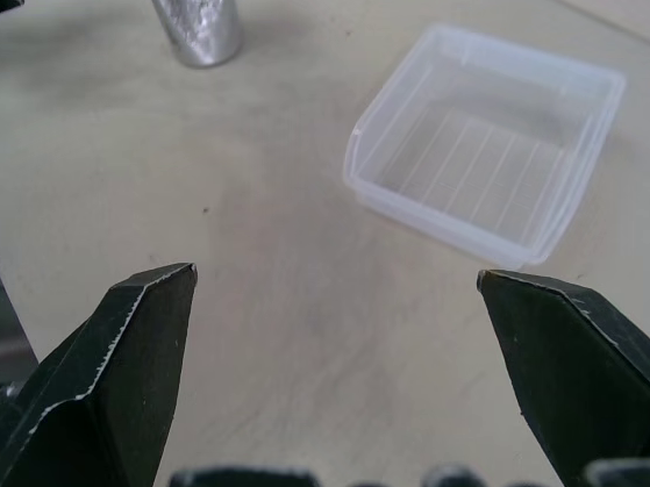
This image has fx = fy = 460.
Determine whether point (42, 114) is located at a distance greater than 21 inches from the camera. (Y/N)

N.

Which is closer to the camera if you compare point (315, 158) and point (120, 480)?

Point (120, 480).

I'd like the distance from the camera to point (140, 74).

12.8 inches.

From the camera's point of view, is point (445, 36) or point (126, 298) farther away?

Point (445, 36).

Determine whether point (221, 93) is positioned at a distance of less than 20 inches from the camera. (Y/N)

Y.

